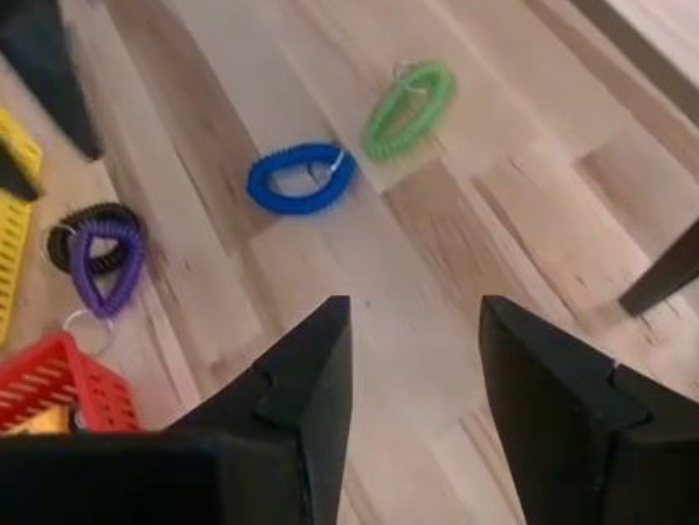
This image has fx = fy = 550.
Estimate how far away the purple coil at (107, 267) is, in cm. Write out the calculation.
True span ≈ 5.2 cm
Edges: (107, 221), (107, 316)
Span in pixels = 316 - 221 = 95 px
Distance from the camera = focal length × true span / span in pixels = 550 × 5.2 / 95 = 30.1 cm
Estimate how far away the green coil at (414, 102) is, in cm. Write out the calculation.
True span ≈ 6.9 cm
Edges: (371, 159), (444, 65)
Span in pixels = √((444 - 371)² + (159 - 65)²) = 119 px
Distance from the camera = focal length × true span / span in pixels = 550 × 6.9 / 119 = 31.9 cm
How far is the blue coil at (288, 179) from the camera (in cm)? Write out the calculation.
True span ≈ 5.8 cm
Edges: (249, 179), (350, 179)
Span in pixels = 350 - 249 = 101 px
Distance from the camera = focal length × true span / span in pixels = 550 × 5.8 / 101 = 31.6 cm
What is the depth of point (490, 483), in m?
0.240
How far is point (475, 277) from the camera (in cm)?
27.4
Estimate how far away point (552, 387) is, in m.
0.073
